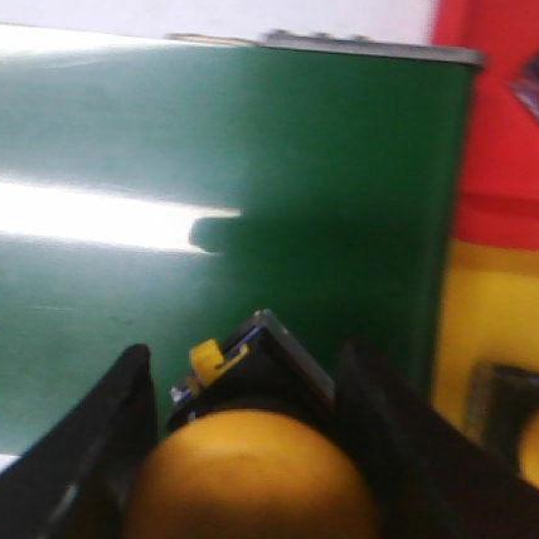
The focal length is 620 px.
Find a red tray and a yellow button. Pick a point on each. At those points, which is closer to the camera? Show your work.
Red tray: at (501, 151), depth ≈ 28.0 cm
Yellow button: at (249, 476), depth ≈ 8.3 cm
Compare the depths: 8.3 < 28.0
Answer: yellow button
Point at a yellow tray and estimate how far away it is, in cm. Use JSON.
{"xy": [513, 312], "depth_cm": 27.9}
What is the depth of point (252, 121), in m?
0.21
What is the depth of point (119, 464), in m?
0.08
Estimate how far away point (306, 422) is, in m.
0.11
